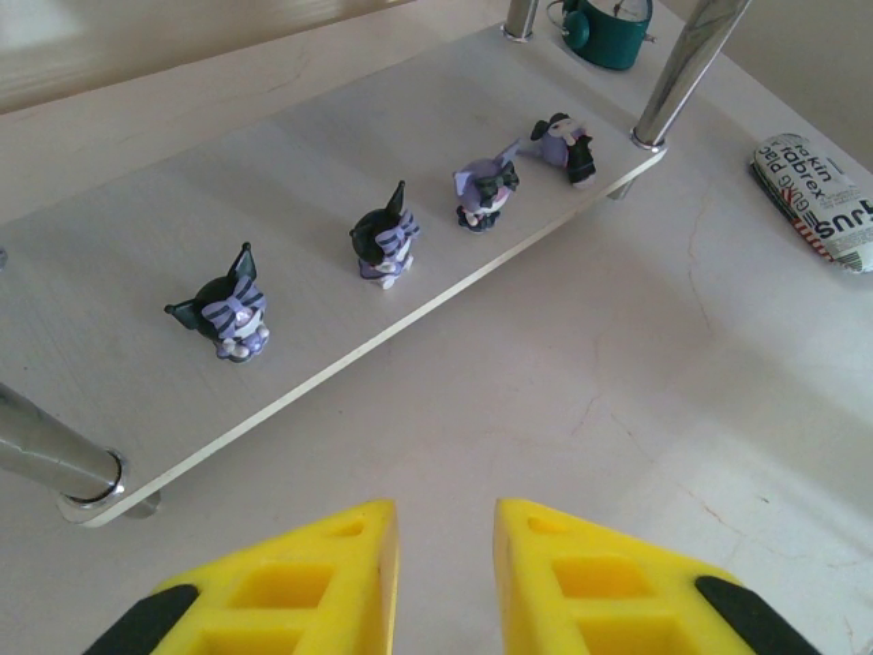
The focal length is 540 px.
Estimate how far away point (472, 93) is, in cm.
45.0
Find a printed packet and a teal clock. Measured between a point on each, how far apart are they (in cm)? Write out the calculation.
Printed packet: at (819, 198), depth ≈ 49.5 cm
Teal clock: at (606, 30), depth ≈ 56.0 cm
Gap in the image plane ≈ 26.2 cm
Depth gap = 56.0 − 49.5 = 6.5 cm
Straight-line distance = √(gap in the image plane² + depth gap²) = √(26.2² + 6.5²) = 27.0 cm
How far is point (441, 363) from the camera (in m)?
0.400
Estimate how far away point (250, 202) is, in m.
0.367
